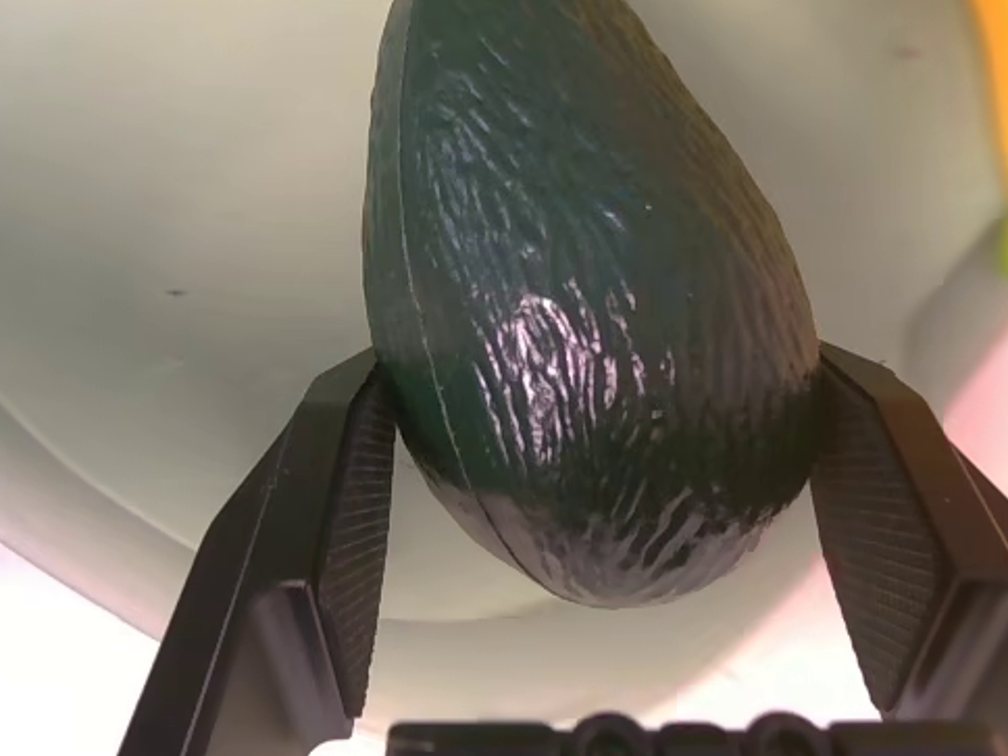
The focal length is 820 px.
1. Looking at this photo, what's the depth of the avocado? [millimetres]
100
2. Give the true size of the avocado along its longest axis. [millimetres]
91
3. Tell me if the avocado is wider than 100 millimeters. (yes/no)
no
